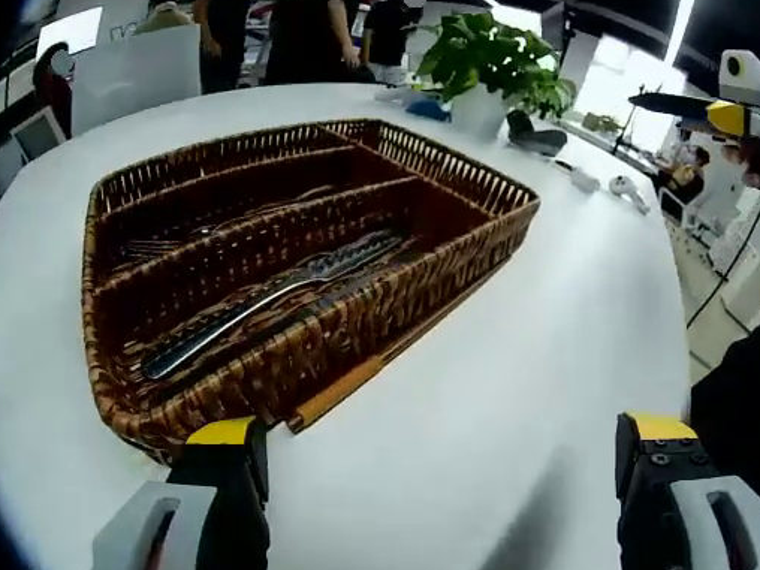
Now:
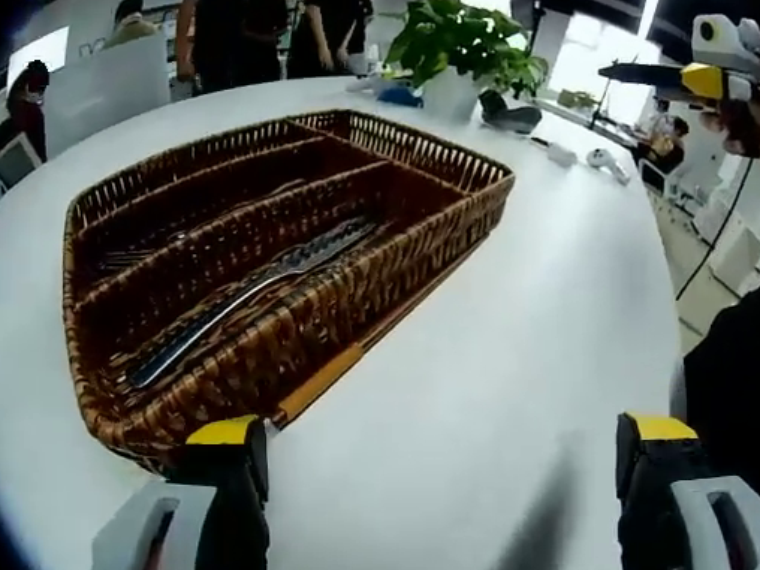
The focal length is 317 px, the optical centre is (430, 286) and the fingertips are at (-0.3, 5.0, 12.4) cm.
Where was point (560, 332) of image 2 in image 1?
[574, 356]
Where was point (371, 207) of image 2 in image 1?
[398, 221]
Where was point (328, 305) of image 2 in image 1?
[355, 318]
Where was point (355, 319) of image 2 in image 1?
[378, 332]
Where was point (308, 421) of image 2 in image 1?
[323, 428]
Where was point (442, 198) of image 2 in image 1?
[469, 218]
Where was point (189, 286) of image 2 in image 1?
[212, 283]
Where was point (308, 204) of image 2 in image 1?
[337, 212]
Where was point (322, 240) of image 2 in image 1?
[347, 249]
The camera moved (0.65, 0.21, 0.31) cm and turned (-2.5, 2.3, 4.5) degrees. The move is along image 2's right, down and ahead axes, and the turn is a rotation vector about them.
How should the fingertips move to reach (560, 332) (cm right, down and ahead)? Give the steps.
Same point in image 1: (574, 356)
Lens distortion: small
With the camera's turn undone = (574, 356) rotated by (2.5, -2.3, -4.5) degrees = (562, 330)
Disparity in x = 562 - 560 = 2 px, too small to triangulate
Depth by eye ~ 21.3 cm
Right of the camera ~ 9.3 cm
Down from the camera ~ 3.3 cm
Offset = (right, down, depth) - fingertips = (9.3, 3.3, 21.3) - (-0.3, 5.0, 12.4) = (9.6, -1.7, 8.9) cm
Between the fingers? no
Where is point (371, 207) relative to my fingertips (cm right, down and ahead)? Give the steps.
Same point in image 1: (398, 221)
Lens distortion: small
With the camera's turn undone = (398, 221) rotated by (2.5, -2.3, -4.5) degrees = (379, 209)
Disparity in x = 379 - 371 = 8 px, too small to triangulate
Depth by eye ~ 25.9 cm
Right of the camera ~ -5.0 cm
Down from the camera ~ -6.7 cm
Offset = (right, down, depth) - fingertips = (-5.0, -6.7, 25.9) - (-0.3, 5.0, 12.4) = (-4.7, -11.7, 13.5) cm
Between the fingers? no
